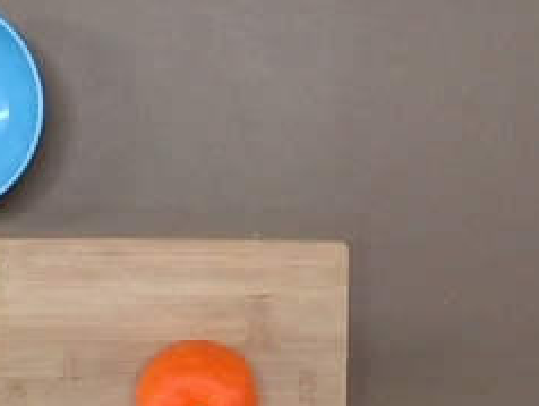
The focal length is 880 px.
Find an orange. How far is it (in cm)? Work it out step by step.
Location: (195, 386)
Opposite edges: (137, 402), (257, 402)
Size in pixels = 257 - 137 = 120 px
Physical size ≈ 7.2 cm
Distance = focal length × physical size / size in pixels = 880 × 7.2 / 120 = 52.8 cm
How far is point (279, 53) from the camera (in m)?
0.585
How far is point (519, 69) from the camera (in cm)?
59.1
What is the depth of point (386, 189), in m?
0.589
